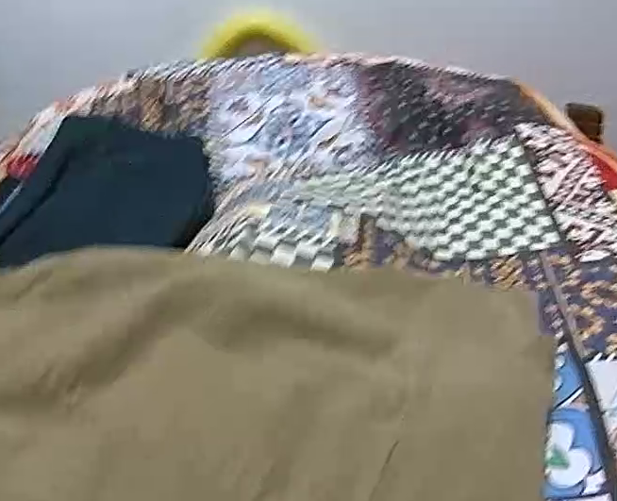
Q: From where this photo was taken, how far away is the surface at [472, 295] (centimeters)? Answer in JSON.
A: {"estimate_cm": 38.5}
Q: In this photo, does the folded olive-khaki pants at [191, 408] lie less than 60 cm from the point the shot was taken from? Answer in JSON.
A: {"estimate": true}
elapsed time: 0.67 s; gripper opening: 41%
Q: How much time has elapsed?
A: The elapsed time is 0.67 s.
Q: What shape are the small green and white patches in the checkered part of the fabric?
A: They are roughly square, like the squares of a checkerboard.
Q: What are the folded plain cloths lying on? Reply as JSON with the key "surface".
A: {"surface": "patchwork-patterned fabric"}
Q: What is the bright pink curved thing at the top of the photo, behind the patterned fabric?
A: It's yellow, not pink; unclear what it is.
